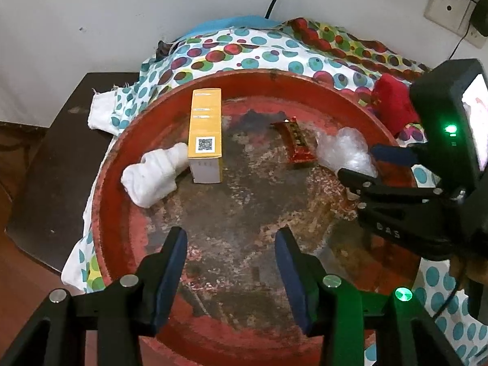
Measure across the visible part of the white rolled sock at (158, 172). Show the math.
True span ≈ 4.5 cm
Edge pixels: (145, 153), (172, 192)
Span in the image = √((172 - 145)² + (192 - 153)²) = 47 px
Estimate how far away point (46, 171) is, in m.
0.431
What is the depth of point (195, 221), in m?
0.235
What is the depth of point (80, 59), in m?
0.559
